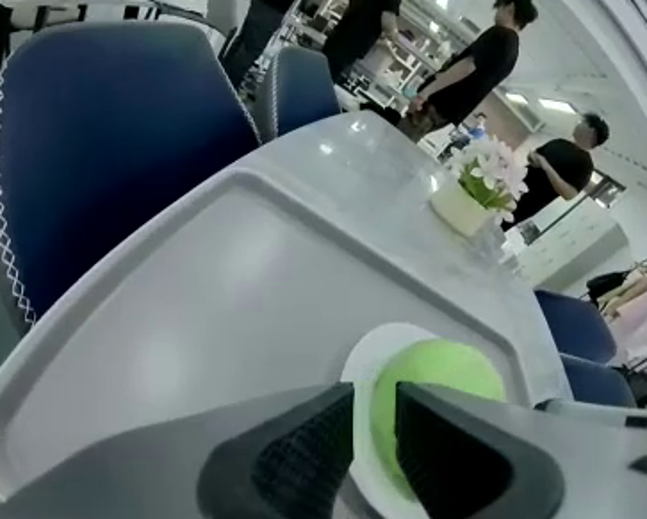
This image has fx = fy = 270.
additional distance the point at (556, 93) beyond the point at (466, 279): 243.9 cm
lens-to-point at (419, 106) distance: 131.9 cm
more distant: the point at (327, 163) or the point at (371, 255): The point at (327, 163)
